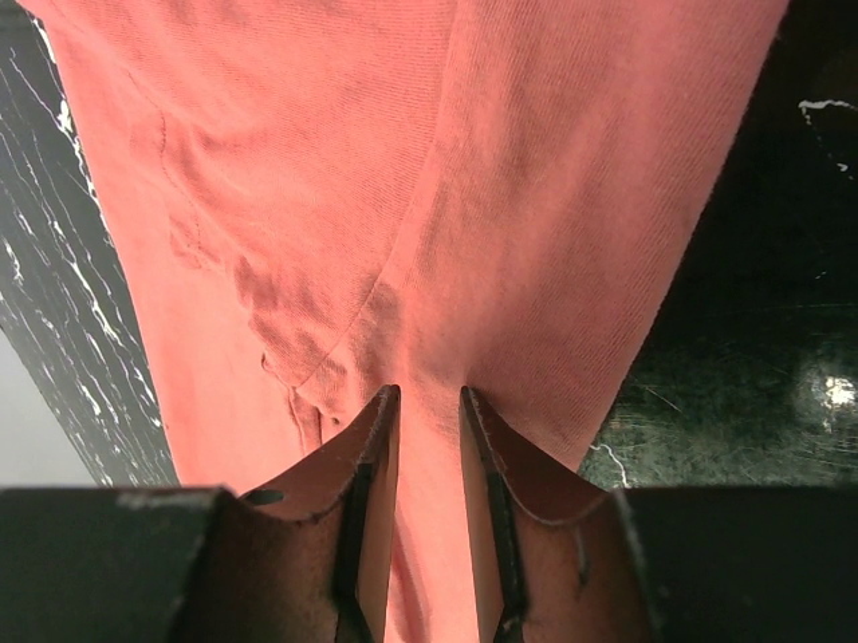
the coral cloth at pixel <429, 394> separation from fingertips = 0.8cm
